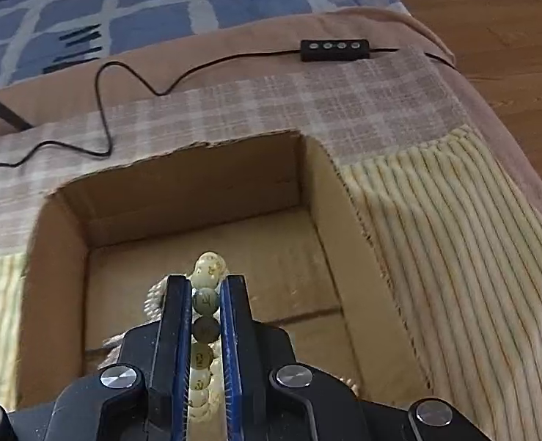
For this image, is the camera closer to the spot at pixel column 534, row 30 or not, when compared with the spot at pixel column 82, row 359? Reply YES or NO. NO
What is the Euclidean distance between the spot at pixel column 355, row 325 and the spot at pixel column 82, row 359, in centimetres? 15.8 cm
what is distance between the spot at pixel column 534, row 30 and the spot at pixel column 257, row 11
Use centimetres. 94.2 cm
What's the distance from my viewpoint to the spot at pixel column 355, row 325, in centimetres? 23.9 cm
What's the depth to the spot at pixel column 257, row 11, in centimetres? 52.5 cm
